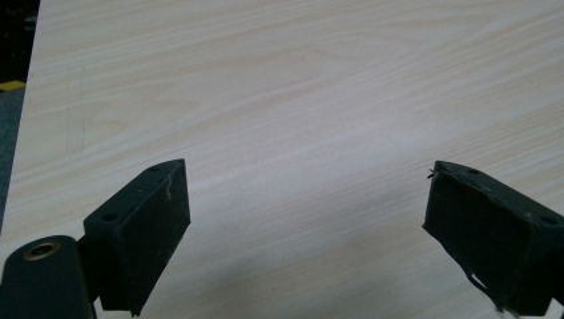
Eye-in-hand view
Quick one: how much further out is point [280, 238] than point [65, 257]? Point [280, 238] is farther by 74 millimetres.
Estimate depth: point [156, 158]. Its depth is about 155 millimetres.
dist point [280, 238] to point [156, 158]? Just about 80 millimetres.
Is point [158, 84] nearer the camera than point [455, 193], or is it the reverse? Closer: point [455, 193]
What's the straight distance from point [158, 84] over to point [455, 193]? Best guess: 171 millimetres.
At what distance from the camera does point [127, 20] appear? Point [127, 20] sits about 217 millimetres away.
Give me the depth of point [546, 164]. 142 millimetres, roughly.
